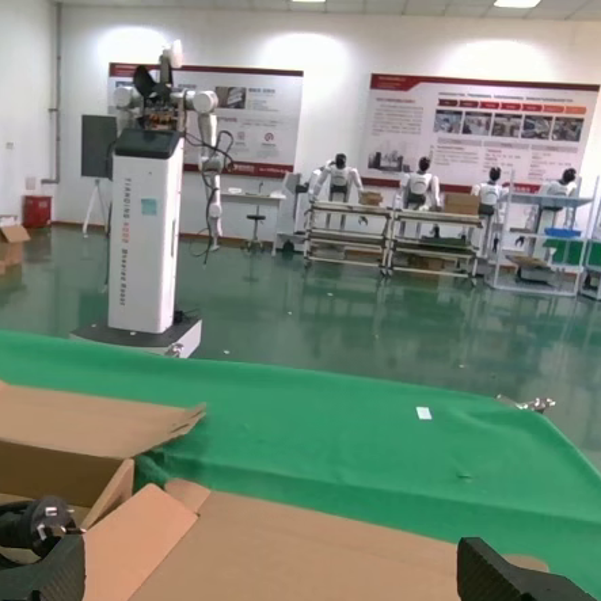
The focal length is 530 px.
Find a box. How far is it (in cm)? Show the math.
Pixel: (459, 204)
Endpoints: (445, 202), (477, 206)
Apparent size = sqrt((477 - 445)^2 + (206 - 202)^2) = 32 px
Actual size: about 32.8 cm
Distance from the camera = focal length * actual size / apparent size = 530 * 32.8 / 32 = 543.2 cm
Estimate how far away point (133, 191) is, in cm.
247.0
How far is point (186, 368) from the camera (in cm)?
79.0
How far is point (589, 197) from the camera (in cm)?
563.2
